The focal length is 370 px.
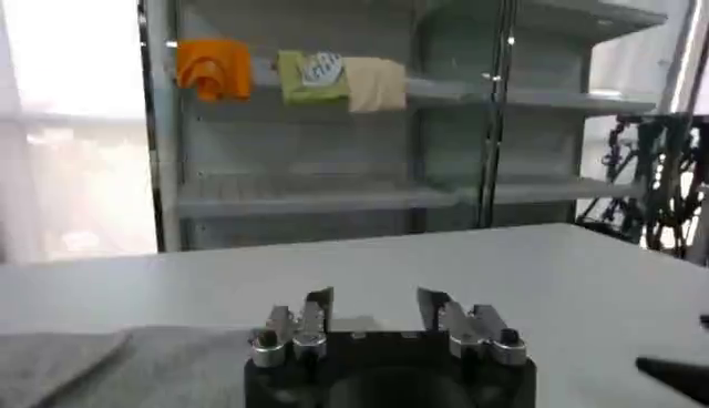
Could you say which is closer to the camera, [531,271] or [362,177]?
[531,271]

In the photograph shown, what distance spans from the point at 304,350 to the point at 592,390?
0.26 metres

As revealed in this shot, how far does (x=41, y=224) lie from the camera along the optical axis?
4.715 feet

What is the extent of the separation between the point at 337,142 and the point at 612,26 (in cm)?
123.7

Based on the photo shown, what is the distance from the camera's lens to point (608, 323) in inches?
14.70

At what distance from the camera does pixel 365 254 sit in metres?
0.53

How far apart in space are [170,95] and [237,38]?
46.3cm

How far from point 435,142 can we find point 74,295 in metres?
1.32

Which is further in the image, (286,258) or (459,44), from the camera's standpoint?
(459,44)

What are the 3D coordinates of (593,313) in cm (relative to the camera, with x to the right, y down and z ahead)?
(25.7, 11.3, 39.2)

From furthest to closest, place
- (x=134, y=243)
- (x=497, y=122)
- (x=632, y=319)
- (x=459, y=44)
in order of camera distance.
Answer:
(x=134, y=243) > (x=459, y=44) > (x=497, y=122) > (x=632, y=319)

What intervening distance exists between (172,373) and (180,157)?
1190mm

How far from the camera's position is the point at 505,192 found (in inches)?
53.58

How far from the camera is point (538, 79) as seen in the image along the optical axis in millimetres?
1747

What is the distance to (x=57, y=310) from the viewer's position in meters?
0.35

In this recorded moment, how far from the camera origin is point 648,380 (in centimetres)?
29.1

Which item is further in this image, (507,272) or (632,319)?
(507,272)

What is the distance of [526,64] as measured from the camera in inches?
67.14

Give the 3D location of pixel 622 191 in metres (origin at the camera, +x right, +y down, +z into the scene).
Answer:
(1.191, -0.078, 1.621)

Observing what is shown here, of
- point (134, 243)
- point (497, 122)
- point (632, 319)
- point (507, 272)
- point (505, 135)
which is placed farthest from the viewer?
point (505, 135)

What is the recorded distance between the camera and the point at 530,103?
51.40 inches

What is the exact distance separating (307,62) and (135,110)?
2.751 feet

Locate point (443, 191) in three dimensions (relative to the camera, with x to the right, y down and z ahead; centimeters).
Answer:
(32.3, -6.4, 134.6)
